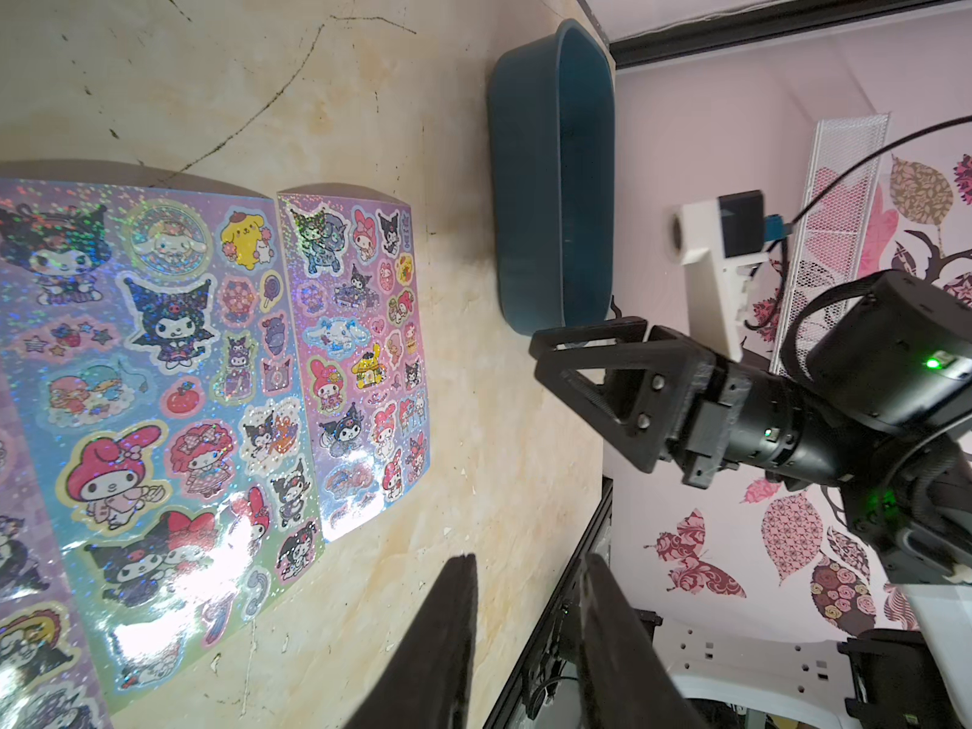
Prompt: Relative to the hand, does the purple sticker sheet at (x=348, y=239) fall on the left or right?
Response: left

Prompt: Tell me whether the jaws would still fall short of the purple sticker sheet at (x=348, y=239) once pushed 7 centimetres along their axis. True or false?
Response: True

Prompt: Looking through the wrist camera, do I go up or down to face the purple sticker sheet at (x=348, y=239) head-on?
Response: up

